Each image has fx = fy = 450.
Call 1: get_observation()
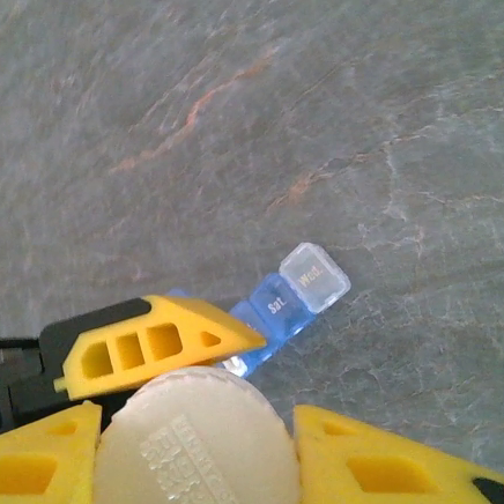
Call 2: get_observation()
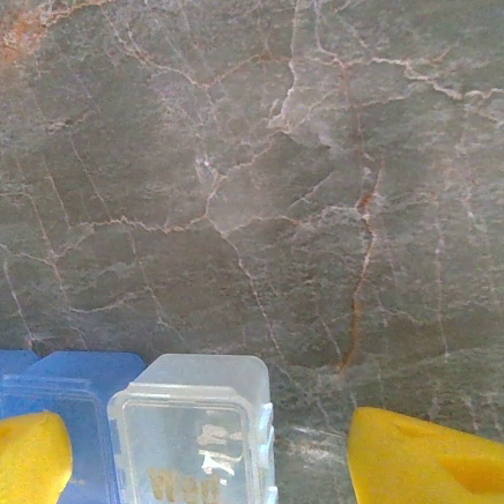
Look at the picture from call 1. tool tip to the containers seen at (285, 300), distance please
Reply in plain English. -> Distance from the claw tips to the containers seen at (285, 300) is estimated at 202 mm.
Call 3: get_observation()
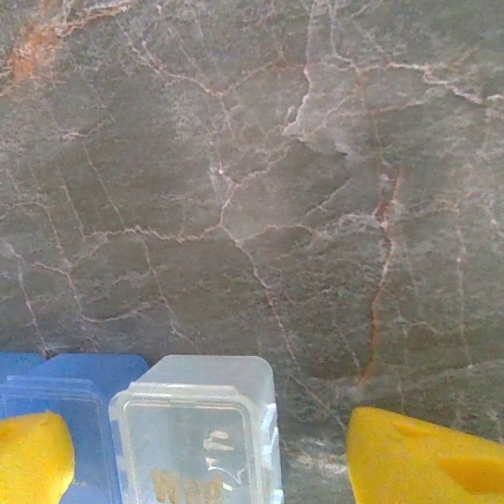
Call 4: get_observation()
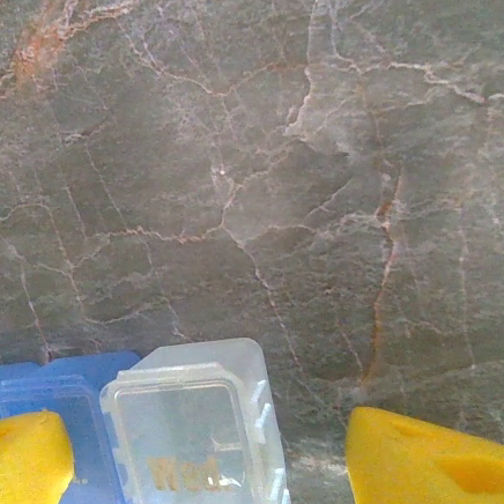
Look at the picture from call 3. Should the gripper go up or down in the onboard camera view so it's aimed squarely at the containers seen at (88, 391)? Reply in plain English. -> Seen from the hand camera, aiming at the containers seen at (88, 391) calls for a shift up.
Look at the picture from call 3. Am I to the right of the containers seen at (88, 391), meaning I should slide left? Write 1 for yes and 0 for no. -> 1
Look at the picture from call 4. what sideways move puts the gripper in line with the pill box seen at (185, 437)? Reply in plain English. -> I need to move sideways to line up with the pill box seen at (185, 437), and the move is 3 mm to the left.
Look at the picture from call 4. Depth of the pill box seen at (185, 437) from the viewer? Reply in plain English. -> The camera sees the pill box seen at (185, 437) at a depth of 79 mm.
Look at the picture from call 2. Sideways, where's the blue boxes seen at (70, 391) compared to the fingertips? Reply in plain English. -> Measured left/right from the fingertips, the blue boxes seen at (70, 391) sit 27 mm to the left.
